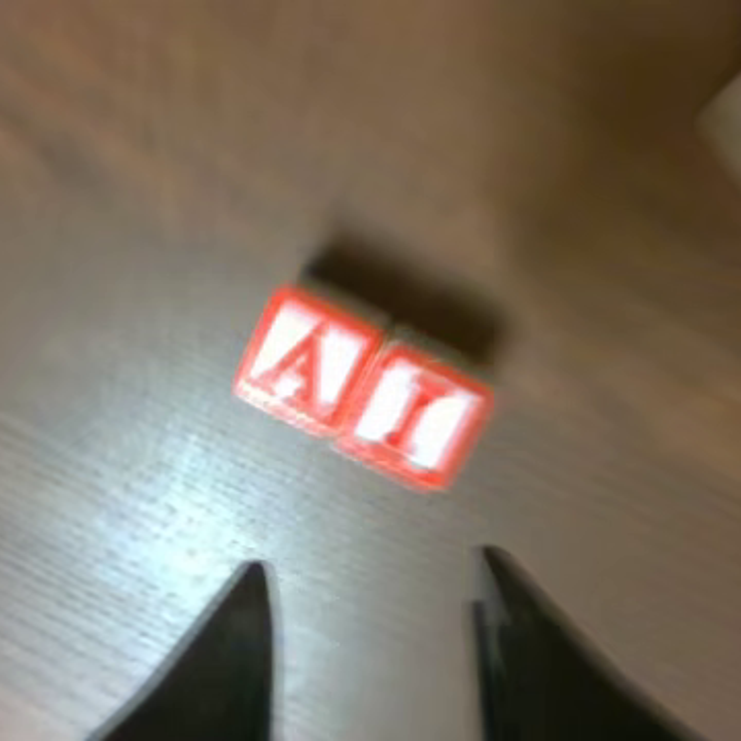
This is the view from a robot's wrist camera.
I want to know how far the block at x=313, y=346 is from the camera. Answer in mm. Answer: 164 mm
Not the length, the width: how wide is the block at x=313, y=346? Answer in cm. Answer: 3 cm
